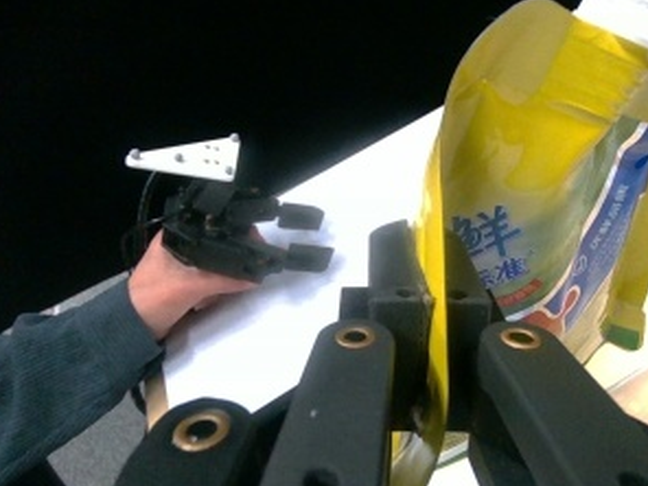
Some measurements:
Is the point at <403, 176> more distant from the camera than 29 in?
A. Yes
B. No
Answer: B
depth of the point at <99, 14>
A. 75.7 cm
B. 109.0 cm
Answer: A
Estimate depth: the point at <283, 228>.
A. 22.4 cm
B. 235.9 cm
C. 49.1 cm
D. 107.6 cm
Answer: C
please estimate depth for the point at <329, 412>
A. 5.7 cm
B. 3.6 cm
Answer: A
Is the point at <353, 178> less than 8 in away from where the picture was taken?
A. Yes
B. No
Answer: B
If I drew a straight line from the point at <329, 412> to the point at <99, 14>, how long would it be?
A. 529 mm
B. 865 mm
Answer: B
